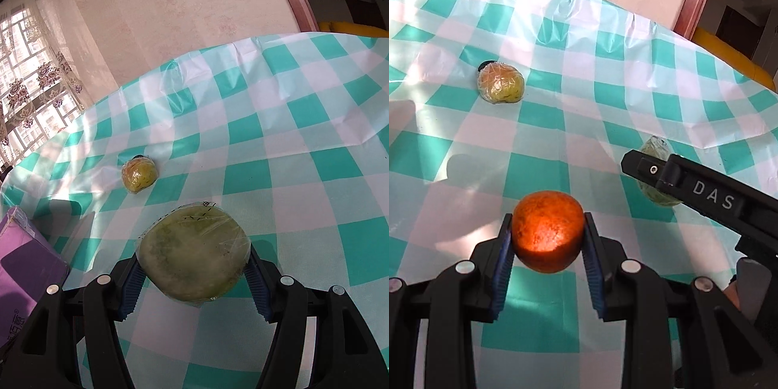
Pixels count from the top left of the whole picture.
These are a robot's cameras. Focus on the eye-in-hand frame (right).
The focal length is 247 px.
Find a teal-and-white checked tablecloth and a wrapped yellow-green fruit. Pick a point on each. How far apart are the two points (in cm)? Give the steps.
Teal-and-white checked tablecloth: at (590, 66), depth ≈ 42.0 cm
Wrapped yellow-green fruit: at (501, 84), depth ≈ 28.4 cm
Offset across the image ≈ 15.4 cm
Depth offset = 42.0 - 28.4 = 13.6 cm
Total distance = sqrt(offset across the image^2 + depth offset^2) = sqrt(15.4^2 + 13.6^2) = 20.5 cm
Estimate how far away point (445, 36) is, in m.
0.335
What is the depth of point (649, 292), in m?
0.061
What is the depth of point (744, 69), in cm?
106.3
